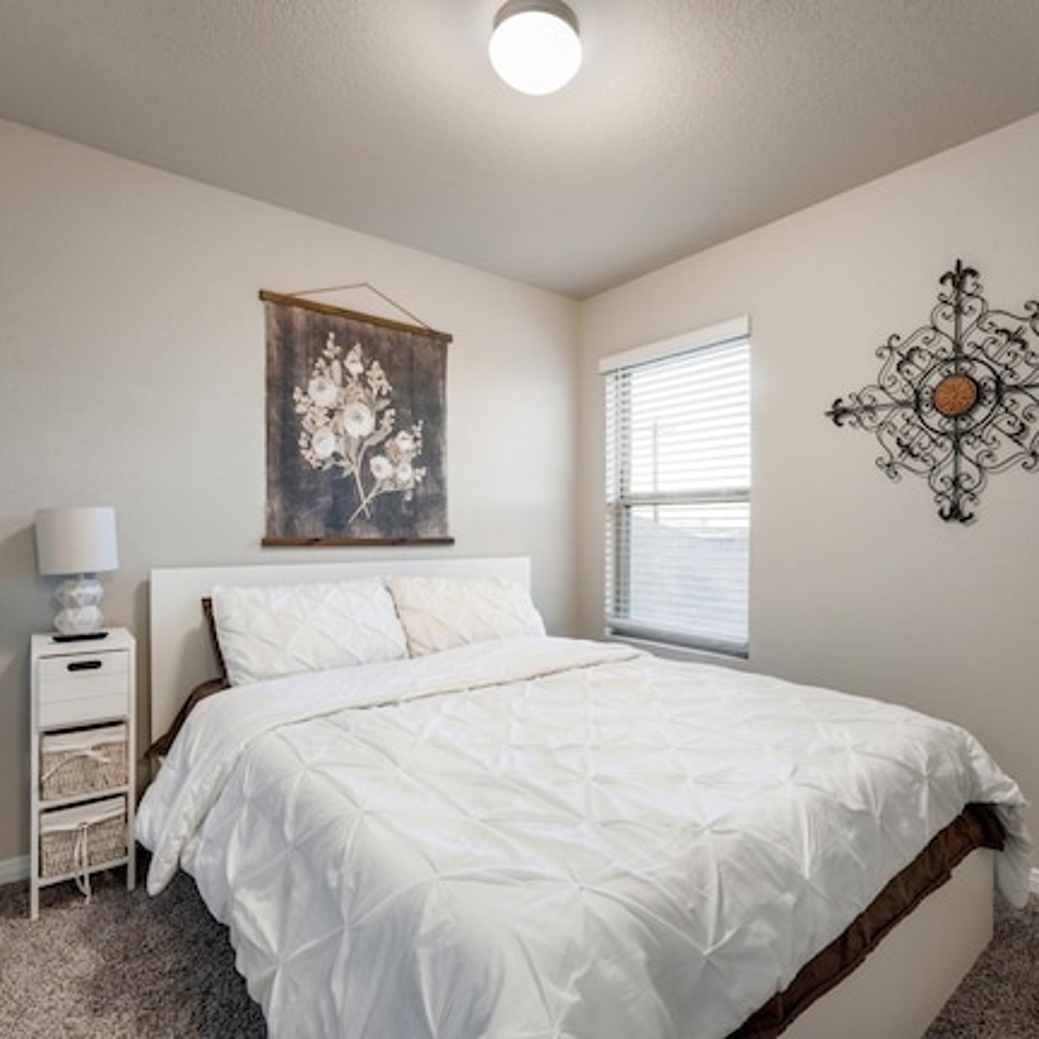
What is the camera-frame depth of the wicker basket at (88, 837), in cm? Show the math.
Opposite edges: (38, 839), (128, 838)
Actual span across the line of sight ≈ 28.2 cm
Span in the image = √((128 − 38)² + (839 − 838)²) = 90 px
Focal length ≈ 660 px
Distance = focal length × actual span / span in the image = 660 × 28.2 / 90 = 206.8 cm
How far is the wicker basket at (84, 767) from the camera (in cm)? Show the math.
Opposite edges: (39, 762), (130, 763)
Actual span across the line of sight ≈ 28.5 cm
Span in the image = √((130 − 39)² + (763 − 762)²) = 91 px
Distance = focal length × actual span / span in the image = 660 × 28.5 / 91 = 206.7 cm
